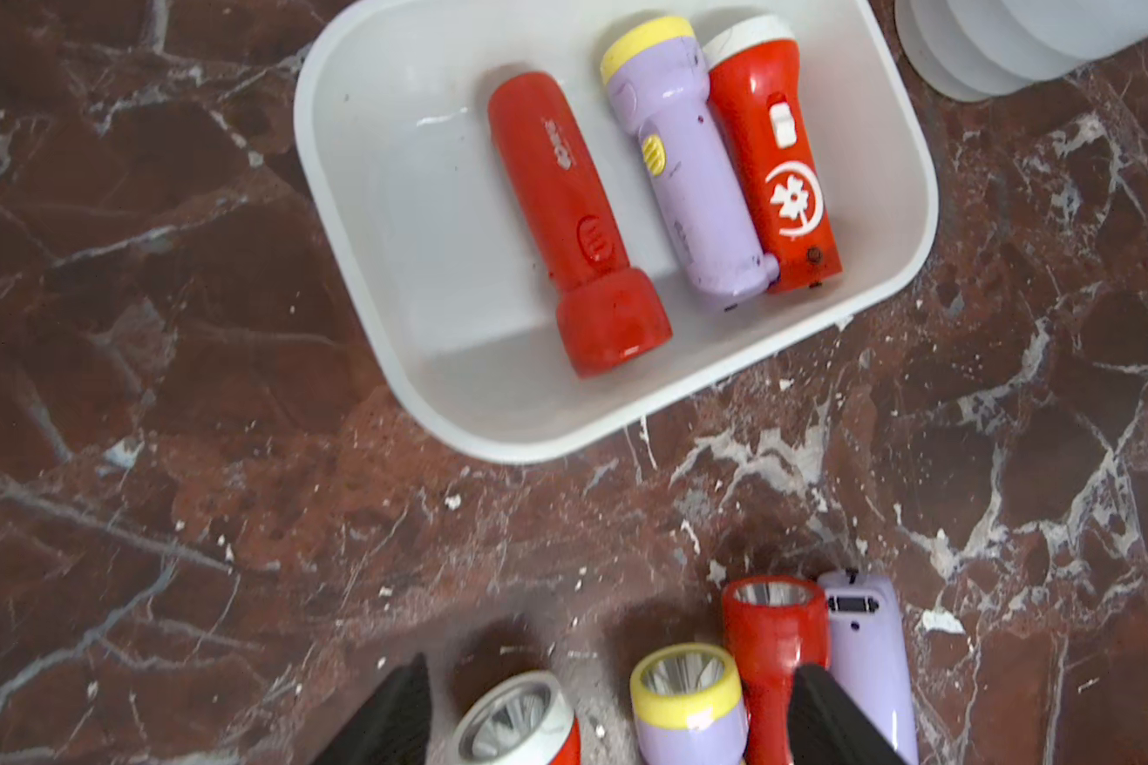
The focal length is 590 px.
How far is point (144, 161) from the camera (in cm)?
23.6
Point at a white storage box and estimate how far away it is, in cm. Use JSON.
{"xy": [405, 66], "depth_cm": 23.0}
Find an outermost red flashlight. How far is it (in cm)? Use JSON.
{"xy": [614, 324], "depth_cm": 23.4}
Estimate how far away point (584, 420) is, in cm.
21.4
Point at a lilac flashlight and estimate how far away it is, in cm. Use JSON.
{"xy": [655, 73], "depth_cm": 25.6}
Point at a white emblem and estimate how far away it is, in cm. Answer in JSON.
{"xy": [795, 197], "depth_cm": 27.6}
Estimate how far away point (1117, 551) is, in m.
0.349
